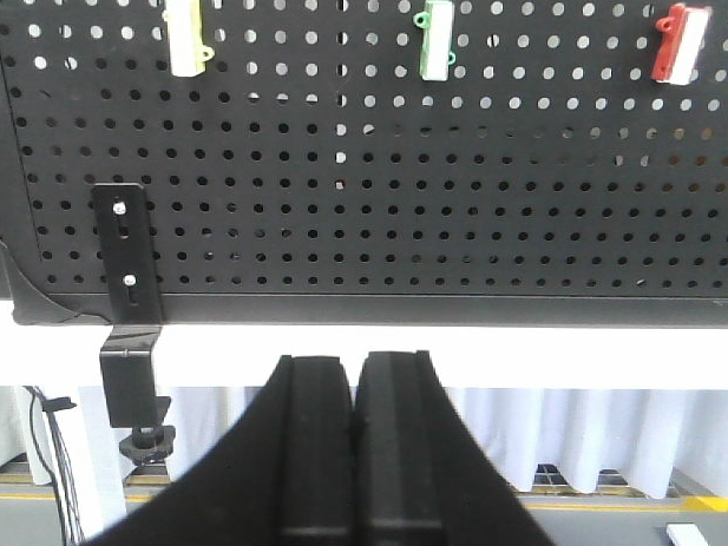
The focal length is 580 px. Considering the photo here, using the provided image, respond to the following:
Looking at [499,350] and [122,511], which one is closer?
[499,350]

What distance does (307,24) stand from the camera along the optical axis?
0.299 m

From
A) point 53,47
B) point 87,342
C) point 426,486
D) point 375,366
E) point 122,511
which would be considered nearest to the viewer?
point 426,486

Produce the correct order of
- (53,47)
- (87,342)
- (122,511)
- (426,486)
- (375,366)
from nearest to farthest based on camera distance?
1. (426,486)
2. (375,366)
3. (53,47)
4. (87,342)
5. (122,511)

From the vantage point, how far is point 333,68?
31.0cm

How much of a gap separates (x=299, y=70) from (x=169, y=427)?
0.253 meters

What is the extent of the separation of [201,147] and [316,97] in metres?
0.072

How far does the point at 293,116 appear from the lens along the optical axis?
32.0 centimetres

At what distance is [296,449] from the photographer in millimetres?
85

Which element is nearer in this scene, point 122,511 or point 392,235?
point 392,235

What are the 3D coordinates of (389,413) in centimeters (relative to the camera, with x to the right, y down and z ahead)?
(0.4, 2.2, 9.1)

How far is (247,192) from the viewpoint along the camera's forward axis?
0.339 meters

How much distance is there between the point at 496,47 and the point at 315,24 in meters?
0.097

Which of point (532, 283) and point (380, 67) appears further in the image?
point (532, 283)

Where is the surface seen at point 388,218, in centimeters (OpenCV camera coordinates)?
(1.5, -3.3, 34.8)

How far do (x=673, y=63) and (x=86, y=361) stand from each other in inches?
14.61

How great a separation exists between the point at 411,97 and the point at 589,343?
19.8cm

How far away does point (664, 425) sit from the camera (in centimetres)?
130.2

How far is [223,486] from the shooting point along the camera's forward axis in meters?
0.073

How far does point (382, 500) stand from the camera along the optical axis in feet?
0.243

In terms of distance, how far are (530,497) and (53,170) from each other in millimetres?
1293

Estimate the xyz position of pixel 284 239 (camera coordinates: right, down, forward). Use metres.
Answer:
(-0.048, -0.020, 0.352)

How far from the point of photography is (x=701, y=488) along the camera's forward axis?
1.415 metres
